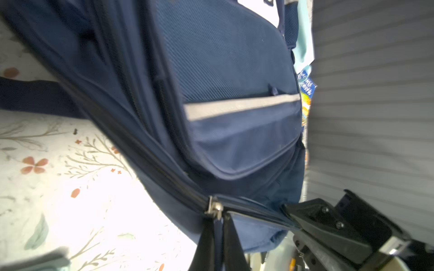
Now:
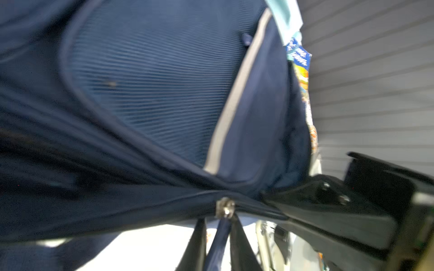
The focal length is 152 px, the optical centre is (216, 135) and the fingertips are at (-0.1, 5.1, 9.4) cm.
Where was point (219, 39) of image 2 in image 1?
[253, 75]
